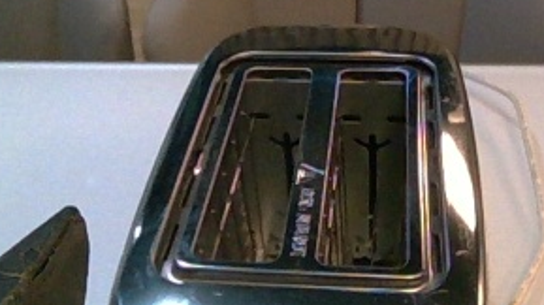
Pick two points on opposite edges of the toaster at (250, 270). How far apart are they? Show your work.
Physical span ~ 15.0 cm
Endpoints: (119, 270), (482, 270)
Span in pixels = 482 - 119 = 363 px
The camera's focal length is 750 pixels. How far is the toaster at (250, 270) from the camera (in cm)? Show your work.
Distance from the camera = focal length * physical span / span in pixels = 750 * 15.0 / 363 = 31.0 cm
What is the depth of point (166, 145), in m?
0.38
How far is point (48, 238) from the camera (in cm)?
9.0
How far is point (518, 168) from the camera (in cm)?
64.6
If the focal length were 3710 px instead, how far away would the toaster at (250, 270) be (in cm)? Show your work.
Distance from the camera = focal length * physical span / span in pixels = 3710 * 15.0 / 363 = 153.3 cm
